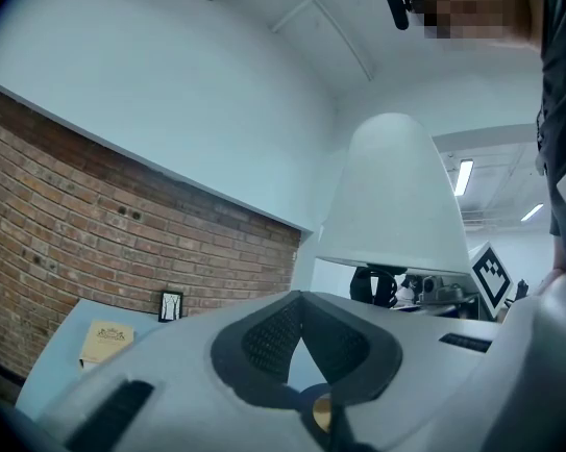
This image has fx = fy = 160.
From the camera's viewpoint, the closer of point (178, 220) and point (290, 136) is point (178, 220).
The camera's distance to point (218, 275) comes out to 86.3 cm.
Point (339, 162) is at a depth of 118.4 cm.
Looking at point (296, 94) and point (357, 90), the camera sits closer to point (296, 94).
The distance of point (296, 94) from point (218, 275) is about 151.5 cm.
The camera is separated from point (279, 219) by 101.0 cm.
